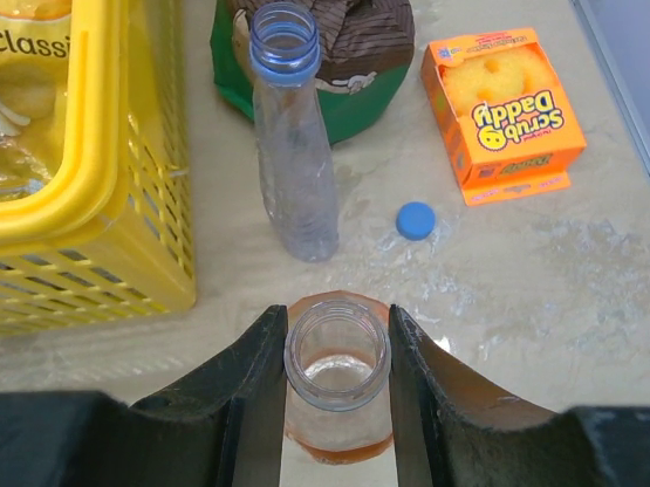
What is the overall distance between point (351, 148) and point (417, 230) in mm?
104

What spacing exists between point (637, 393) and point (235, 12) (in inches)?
16.77

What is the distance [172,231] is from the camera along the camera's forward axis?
30.9cm

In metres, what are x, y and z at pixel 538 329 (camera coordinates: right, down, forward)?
(0.175, 0.071, 0.368)

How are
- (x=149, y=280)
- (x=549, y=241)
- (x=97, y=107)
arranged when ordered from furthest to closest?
(x=549, y=241) → (x=149, y=280) → (x=97, y=107)

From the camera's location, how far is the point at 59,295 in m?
0.267

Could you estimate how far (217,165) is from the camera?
0.429 metres

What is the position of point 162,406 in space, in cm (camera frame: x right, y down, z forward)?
(-2.5, 2.5, 7.1)

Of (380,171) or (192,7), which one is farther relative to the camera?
(192,7)

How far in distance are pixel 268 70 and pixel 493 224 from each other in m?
0.268

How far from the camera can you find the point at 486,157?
1.245ft

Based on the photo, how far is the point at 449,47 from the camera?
1.384ft

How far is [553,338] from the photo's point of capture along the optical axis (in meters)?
0.365

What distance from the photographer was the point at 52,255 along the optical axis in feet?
0.661

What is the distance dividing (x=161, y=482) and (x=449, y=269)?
14.16 inches

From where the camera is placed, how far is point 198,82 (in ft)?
1.521

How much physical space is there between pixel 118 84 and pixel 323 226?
189 millimetres

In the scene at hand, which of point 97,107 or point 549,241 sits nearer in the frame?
point 97,107

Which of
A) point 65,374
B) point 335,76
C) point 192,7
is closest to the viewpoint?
point 335,76

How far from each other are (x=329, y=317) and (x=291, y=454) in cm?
22.2

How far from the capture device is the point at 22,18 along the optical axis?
27.1 centimetres

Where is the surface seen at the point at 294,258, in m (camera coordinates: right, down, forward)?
(-0.025, 0.013, 0.392)
